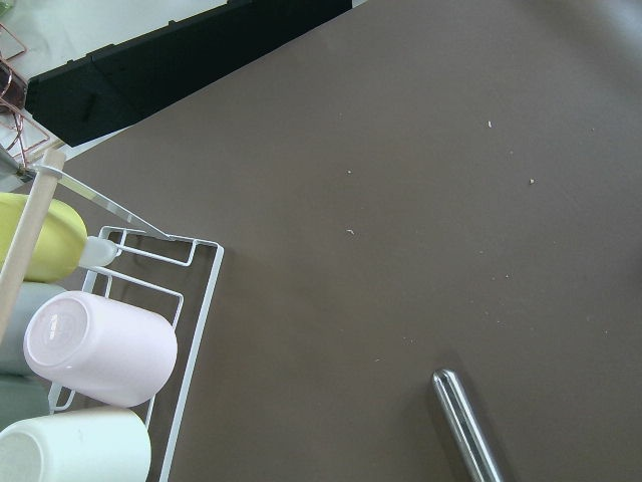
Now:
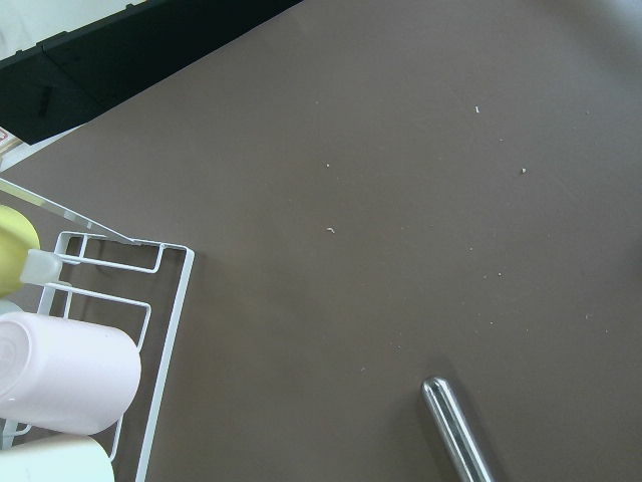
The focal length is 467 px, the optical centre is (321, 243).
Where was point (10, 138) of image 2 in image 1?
[53, 139]
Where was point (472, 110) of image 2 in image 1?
[486, 125]
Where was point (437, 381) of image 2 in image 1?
[446, 372]
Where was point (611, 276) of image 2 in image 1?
[612, 281]
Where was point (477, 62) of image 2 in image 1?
[491, 80]
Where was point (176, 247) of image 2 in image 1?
[207, 243]
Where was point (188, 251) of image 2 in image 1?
[218, 247]
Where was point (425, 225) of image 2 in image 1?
[439, 229]
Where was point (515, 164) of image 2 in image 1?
[524, 175]
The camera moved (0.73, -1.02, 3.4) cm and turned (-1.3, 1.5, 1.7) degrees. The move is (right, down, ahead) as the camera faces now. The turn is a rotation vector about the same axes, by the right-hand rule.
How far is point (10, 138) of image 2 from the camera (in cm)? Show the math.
Same point in image 1: (53, 139)
Lens distortion: small
Corrected for the turn = (53, 139) rotated by (1.3, -1.5, -1.7) degrees = (32, 134)
Shift in x = 32 - 10 = 22 px
Pixels from centre = 32 - 321 = -289 px
Depth = (focal length * move right - pixels from centre * move ahead) / shift = (467 * 0.73 - (-289) * 3.4) / 22 = (340.91 - (-982.6)) / 22 = 1323.51 / 22 = 60.2 cm
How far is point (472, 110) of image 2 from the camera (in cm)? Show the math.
Same point in image 1: (486, 125)
Lens distortion: small
Corrected for the turn = (486, 125) rotated by (1.3, -1.5, -1.7) degrees = (470, 110)
Shift in x = 470 - 472 = -2 px, too small to triangulate
Depth ≈ 43.1 cm
